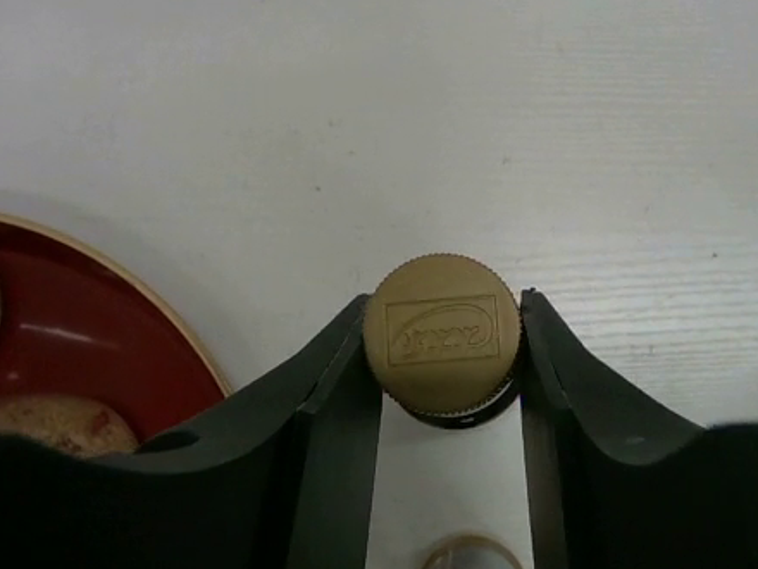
Prompt: What is the distance between the camera and the brown cap? Round it. Tell me briefly.
Response: Around 11 centimetres.

